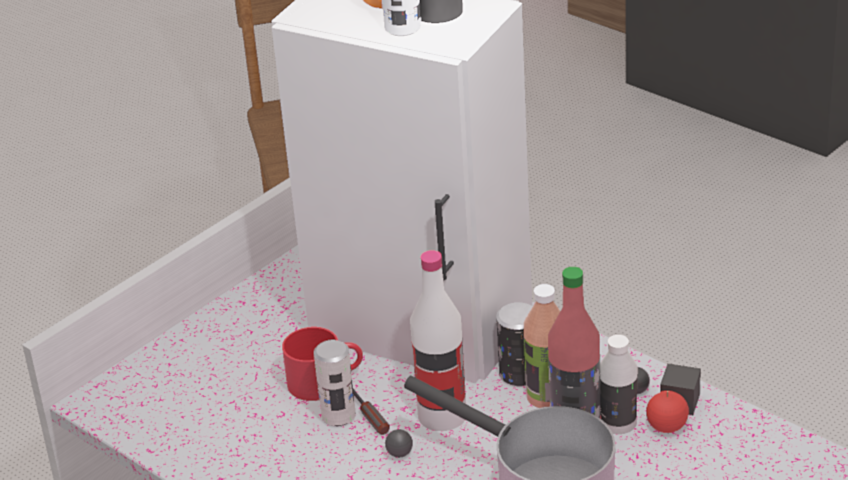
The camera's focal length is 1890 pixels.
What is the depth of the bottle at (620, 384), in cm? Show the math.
True size ≈ 5.2 cm
Opposite edges: (601, 384), (636, 384)
Size in pixels = 636 - 601 = 35 px
Distance from the camera = focal length * true size / size in pixels = 1890 * 5.2 / 35 = 280.8 cm
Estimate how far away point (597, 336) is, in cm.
274.1
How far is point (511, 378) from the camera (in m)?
2.949
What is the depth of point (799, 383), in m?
4.176
